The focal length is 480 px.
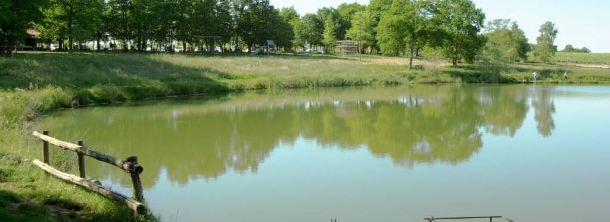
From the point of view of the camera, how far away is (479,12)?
44125 millimetres

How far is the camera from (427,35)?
137 feet

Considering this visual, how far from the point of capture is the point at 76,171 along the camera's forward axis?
28.1ft

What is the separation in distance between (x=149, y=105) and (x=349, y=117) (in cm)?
937

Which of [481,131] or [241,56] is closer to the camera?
[481,131]

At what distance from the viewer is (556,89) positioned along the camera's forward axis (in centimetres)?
3381

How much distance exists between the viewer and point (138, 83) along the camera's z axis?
86.1ft

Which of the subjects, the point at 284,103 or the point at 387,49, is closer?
the point at 284,103

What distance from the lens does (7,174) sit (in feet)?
22.5

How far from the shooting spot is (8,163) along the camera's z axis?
736 cm

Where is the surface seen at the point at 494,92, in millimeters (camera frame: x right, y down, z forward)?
(12392, -1221, 31469)

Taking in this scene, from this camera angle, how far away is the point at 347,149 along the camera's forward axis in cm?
1312

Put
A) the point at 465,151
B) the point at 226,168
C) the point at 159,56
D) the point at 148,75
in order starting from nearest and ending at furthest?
the point at 226,168, the point at 465,151, the point at 148,75, the point at 159,56

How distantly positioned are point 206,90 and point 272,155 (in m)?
17.3

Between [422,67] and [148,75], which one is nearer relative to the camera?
[148,75]

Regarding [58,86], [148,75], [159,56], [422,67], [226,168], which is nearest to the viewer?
[226,168]

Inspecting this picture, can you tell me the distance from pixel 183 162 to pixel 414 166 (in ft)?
17.5

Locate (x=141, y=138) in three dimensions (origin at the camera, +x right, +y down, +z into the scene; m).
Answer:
(-4.89, 0.83, 14.38)

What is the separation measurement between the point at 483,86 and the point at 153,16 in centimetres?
3252

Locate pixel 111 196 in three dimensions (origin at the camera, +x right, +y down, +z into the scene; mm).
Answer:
(-2417, 1071, 6016)

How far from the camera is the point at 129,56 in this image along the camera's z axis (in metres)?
34.4

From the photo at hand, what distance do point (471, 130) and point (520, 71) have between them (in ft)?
103

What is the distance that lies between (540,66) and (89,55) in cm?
4452
